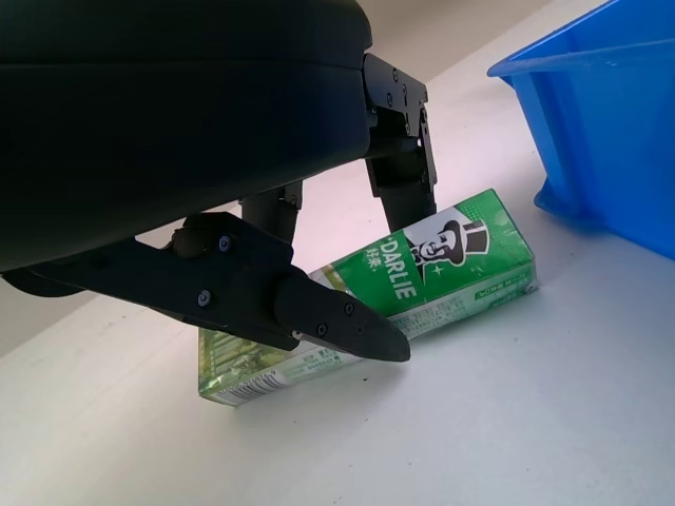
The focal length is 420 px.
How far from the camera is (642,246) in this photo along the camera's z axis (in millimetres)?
146

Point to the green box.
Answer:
(422, 270)

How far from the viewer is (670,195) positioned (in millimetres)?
122

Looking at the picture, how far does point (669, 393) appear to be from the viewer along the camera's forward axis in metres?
0.11

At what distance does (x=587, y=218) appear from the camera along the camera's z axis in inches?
6.40

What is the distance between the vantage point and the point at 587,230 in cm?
16.4

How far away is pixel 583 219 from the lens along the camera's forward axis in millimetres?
164

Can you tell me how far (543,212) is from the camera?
0.18 m
